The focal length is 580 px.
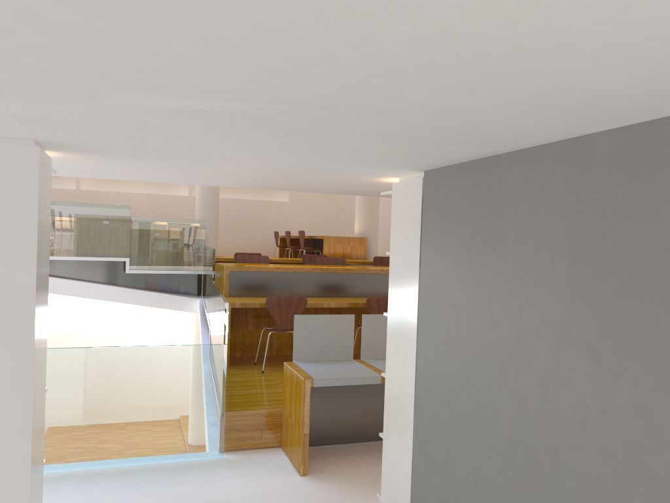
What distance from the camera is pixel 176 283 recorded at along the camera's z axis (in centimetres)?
897

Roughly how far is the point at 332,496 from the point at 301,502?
195mm

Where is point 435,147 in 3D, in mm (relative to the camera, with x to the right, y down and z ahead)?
(361, -373, 2088)

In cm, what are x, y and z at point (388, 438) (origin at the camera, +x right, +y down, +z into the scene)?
(28, 98, 305)

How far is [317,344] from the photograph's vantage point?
419 centimetres

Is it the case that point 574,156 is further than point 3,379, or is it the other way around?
point 3,379

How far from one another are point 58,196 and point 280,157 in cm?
1050

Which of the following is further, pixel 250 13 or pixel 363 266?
pixel 363 266

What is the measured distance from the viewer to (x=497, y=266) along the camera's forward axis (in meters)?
2.17

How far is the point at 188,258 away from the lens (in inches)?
346

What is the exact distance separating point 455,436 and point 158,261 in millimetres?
6980

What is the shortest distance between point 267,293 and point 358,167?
351 centimetres

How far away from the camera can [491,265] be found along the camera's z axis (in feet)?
7.24

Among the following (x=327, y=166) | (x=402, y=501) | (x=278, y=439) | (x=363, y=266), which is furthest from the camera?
(x=363, y=266)

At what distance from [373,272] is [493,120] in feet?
15.8

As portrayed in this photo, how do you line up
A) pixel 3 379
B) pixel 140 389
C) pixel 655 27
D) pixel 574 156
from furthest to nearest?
1. pixel 140 389
2. pixel 3 379
3. pixel 574 156
4. pixel 655 27

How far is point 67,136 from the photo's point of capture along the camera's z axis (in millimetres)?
2134

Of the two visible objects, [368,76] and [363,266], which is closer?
[368,76]

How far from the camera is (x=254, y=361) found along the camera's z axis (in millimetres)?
5673

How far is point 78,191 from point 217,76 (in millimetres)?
11505

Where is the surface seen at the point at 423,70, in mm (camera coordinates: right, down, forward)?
(179, -365, 1171)

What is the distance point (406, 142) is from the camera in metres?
2.00

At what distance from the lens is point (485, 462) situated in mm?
2205
